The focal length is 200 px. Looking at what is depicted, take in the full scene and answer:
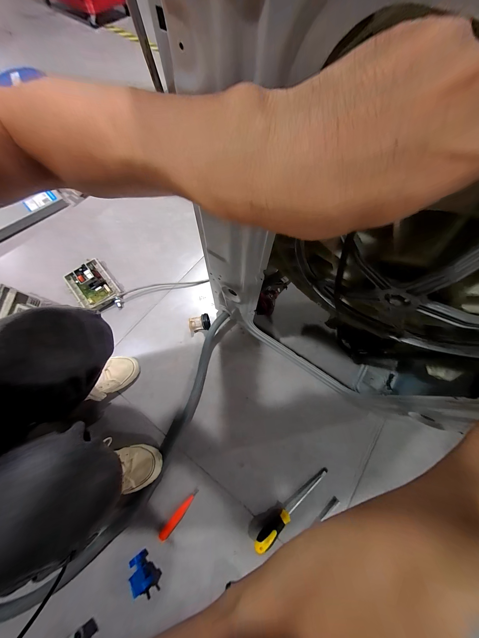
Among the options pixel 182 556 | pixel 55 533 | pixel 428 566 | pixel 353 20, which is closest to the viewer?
pixel 353 20

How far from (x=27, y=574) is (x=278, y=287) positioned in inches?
28.59

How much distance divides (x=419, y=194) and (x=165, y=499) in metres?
0.71

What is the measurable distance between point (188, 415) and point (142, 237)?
68.1 cm

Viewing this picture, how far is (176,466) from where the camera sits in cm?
53.3

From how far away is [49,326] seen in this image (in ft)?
0.87

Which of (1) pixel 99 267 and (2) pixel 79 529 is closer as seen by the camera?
(2) pixel 79 529

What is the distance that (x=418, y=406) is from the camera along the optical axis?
323 mm

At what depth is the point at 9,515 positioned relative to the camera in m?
0.17

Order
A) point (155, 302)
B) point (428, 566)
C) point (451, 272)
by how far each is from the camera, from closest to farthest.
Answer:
1. point (428, 566)
2. point (451, 272)
3. point (155, 302)

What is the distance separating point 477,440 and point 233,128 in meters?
0.23

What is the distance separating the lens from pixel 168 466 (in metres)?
0.53

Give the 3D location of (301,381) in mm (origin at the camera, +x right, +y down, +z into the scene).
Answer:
(184, 184, 600)

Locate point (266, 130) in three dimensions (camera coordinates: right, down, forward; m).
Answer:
(0.012, -0.083, 0.089)

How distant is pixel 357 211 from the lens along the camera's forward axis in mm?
98

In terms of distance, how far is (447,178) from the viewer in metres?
0.08

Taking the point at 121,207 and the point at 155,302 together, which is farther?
the point at 121,207

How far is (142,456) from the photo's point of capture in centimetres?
51.1

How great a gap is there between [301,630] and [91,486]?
0.22 meters

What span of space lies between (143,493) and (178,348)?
37.6 cm

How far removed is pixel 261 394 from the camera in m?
0.61

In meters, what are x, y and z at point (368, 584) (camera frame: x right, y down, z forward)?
(0.076, 0.157, 0.120)

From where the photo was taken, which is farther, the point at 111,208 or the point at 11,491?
the point at 111,208
